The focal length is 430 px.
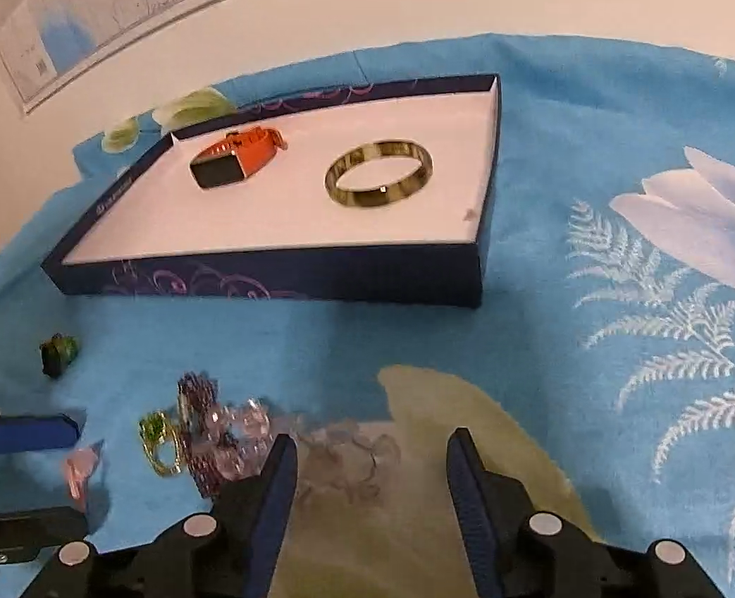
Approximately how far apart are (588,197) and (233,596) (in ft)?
0.699

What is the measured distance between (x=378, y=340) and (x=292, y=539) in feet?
0.259

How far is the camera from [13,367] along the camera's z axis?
224mm

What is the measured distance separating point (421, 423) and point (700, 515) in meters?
0.094

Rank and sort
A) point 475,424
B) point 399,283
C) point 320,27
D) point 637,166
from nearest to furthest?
1. point 475,424
2. point 399,283
3. point 637,166
4. point 320,27

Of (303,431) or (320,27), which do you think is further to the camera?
(320,27)

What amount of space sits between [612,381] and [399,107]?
243 millimetres

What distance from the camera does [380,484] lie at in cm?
12.1

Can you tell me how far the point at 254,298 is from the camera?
7.85 inches

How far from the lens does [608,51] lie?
0.260 m

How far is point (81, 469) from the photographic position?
0.152 metres

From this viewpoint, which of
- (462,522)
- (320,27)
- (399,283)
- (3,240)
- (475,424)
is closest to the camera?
(462,522)

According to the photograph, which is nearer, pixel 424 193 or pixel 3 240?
pixel 424 193

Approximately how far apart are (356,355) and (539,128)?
198mm

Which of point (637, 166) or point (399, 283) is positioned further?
point (637, 166)

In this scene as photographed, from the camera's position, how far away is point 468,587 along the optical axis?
92 millimetres

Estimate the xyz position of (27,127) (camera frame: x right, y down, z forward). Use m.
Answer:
(-0.580, -0.312, 0.528)

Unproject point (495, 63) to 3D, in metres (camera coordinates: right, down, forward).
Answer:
(0.100, -0.190, 0.298)

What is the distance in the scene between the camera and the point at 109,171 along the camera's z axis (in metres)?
0.500

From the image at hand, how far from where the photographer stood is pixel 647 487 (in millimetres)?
96

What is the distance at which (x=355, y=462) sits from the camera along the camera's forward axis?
0.128 m

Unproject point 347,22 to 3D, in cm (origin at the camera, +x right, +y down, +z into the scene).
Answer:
(-1.8, -24.8, 33.0)

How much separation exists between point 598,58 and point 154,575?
1.257 feet
